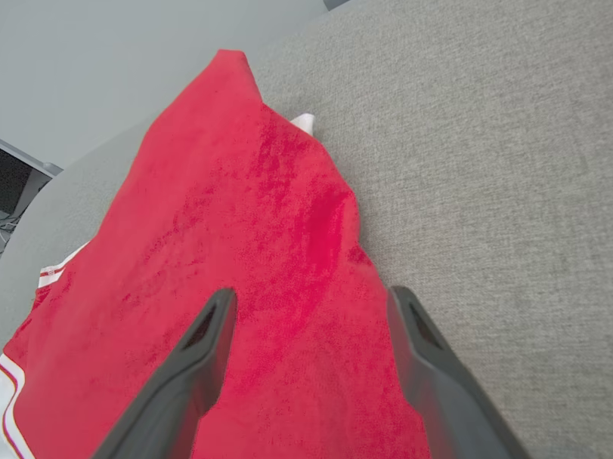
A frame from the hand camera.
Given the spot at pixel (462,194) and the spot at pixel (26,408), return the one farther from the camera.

the spot at pixel (26,408)

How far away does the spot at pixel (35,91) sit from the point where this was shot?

34.0 in

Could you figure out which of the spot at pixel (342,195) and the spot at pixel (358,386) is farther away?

the spot at pixel (342,195)

